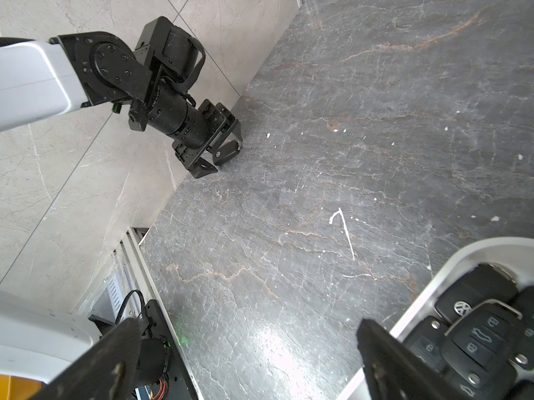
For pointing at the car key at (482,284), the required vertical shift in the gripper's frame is down.
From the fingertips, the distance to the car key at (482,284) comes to 24.7 centimeters.
